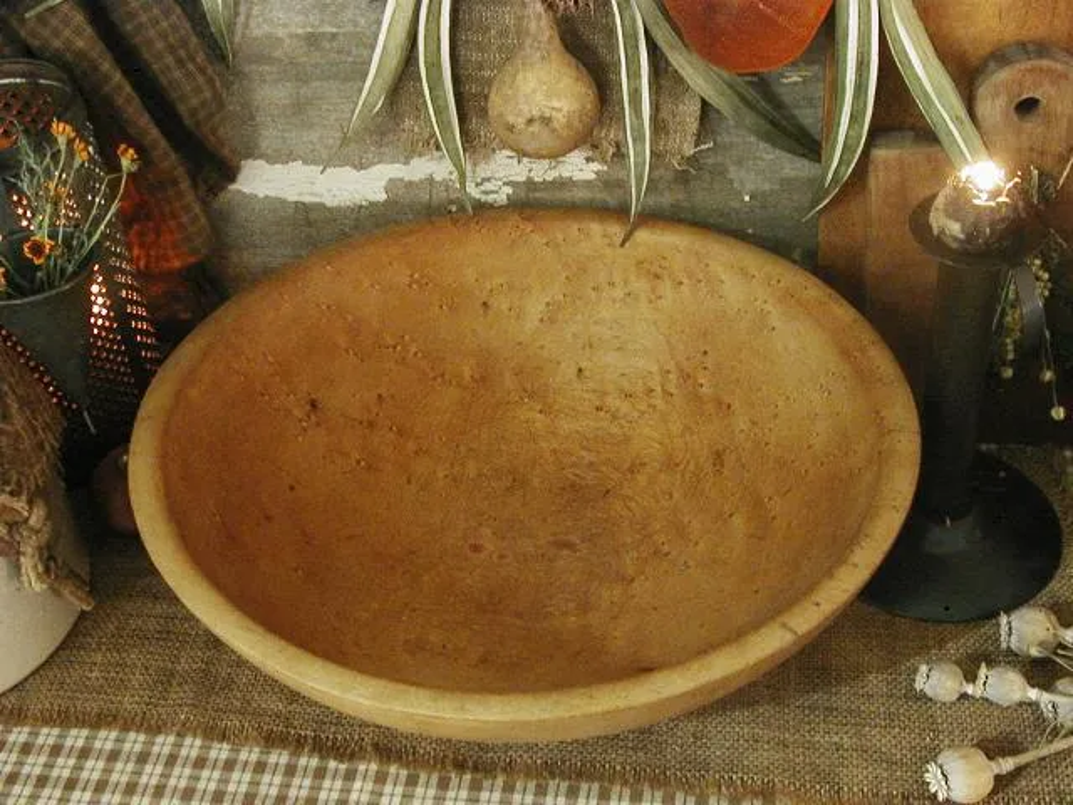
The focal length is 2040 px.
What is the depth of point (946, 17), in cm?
93.5
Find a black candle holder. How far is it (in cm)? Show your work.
Position in the image: (959, 483)
Endpoints: (933, 198), (966, 618)
Span in pixels = sqrt((966 - 933)^2 + (618 - 198)^2) = 421 px
Real span: about 20.8 cm
Distance = focal length * real span / span in pixels = 2040 * 20.8 / 421 = 100.8 cm
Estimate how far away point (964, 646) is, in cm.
99.1
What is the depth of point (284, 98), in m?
1.019
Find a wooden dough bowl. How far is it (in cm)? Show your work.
Position in the image: (527, 472)
Endpoints: (131, 492), (916, 451)
Span in pixels = sqrt((916 - 131)^2 + (492 - 451)^2) = 786 px
Real span: about 37.9 cm
Distance = focal length * real span / span in pixels = 2040 * 37.9 / 786 = 98.4 cm
